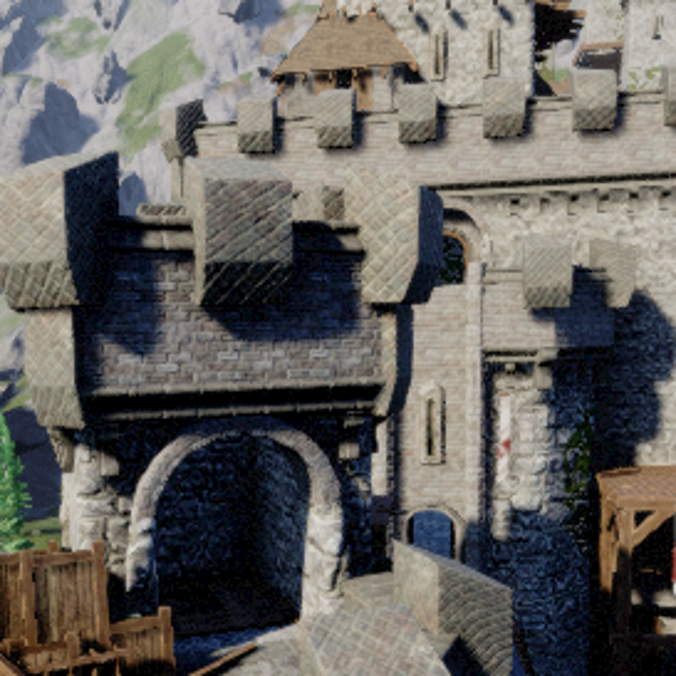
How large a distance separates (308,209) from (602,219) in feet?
57.0

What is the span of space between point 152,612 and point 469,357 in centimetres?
1632

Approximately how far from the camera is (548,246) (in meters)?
25.2

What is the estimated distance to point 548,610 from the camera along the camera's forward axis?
87.5 feet

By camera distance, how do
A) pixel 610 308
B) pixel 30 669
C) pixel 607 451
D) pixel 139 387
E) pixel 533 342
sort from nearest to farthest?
pixel 30 669, pixel 139 387, pixel 533 342, pixel 610 308, pixel 607 451

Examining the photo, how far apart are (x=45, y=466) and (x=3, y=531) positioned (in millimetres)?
24979

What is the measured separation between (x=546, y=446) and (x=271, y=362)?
16.5 m

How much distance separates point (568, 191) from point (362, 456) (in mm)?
19592

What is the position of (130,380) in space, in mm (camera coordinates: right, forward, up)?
(-3096, 11425, -649)

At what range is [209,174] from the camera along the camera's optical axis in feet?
37.8

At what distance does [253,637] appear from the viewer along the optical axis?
13.2m

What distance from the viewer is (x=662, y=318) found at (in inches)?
1167

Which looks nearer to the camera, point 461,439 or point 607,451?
point 461,439

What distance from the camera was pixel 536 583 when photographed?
86.7ft

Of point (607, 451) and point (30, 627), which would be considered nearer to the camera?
point (30, 627)

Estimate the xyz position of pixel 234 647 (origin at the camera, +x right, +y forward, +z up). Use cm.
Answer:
(-174, 1257, -514)

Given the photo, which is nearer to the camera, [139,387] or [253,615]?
[139,387]

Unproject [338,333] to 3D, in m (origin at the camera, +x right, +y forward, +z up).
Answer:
(-0.05, 12.72, 0.03)

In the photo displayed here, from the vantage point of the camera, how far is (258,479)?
1642 cm

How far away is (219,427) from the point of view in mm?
12186

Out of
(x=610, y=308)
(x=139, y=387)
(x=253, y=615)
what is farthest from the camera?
(x=610, y=308)

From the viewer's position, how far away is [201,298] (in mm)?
11559

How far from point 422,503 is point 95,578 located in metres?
17.0
